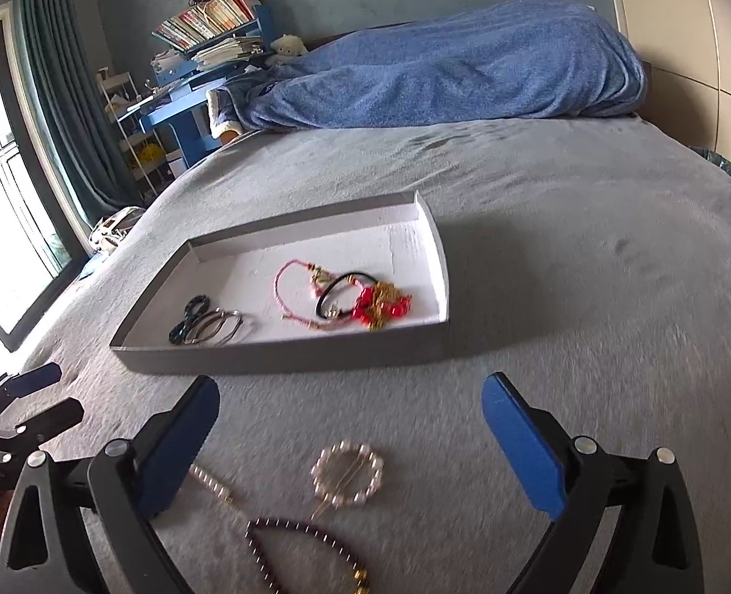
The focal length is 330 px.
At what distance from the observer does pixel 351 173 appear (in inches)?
20.18

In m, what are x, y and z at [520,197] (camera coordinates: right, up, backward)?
(0.192, 0.121, -0.360)

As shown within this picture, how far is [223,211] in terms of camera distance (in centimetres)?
52.1

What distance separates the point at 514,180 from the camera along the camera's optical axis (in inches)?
15.80

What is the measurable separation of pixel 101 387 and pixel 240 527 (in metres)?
0.23

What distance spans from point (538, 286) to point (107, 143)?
2305 mm

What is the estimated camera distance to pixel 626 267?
0.23 meters

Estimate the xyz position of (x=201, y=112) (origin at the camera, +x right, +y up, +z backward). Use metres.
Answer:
(-1.026, 1.171, -1.655)

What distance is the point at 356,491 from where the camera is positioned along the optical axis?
6.05 inches

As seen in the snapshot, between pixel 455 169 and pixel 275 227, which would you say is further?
pixel 455 169

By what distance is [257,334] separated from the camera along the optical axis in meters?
0.26

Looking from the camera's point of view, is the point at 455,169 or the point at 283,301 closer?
the point at 283,301

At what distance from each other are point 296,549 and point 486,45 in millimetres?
1113

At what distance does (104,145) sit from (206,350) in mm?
2155

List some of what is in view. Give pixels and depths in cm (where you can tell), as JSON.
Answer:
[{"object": "grey bed", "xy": [591, 237], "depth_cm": 27.5}, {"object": "tray", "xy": [297, 358], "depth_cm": 21.1}, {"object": "pearl ring", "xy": [348, 472]}, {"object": "thin dark bead bracelet", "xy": [306, 567]}]

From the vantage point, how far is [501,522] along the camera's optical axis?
12.4 centimetres

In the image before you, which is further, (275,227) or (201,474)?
(275,227)

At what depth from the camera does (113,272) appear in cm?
42.1
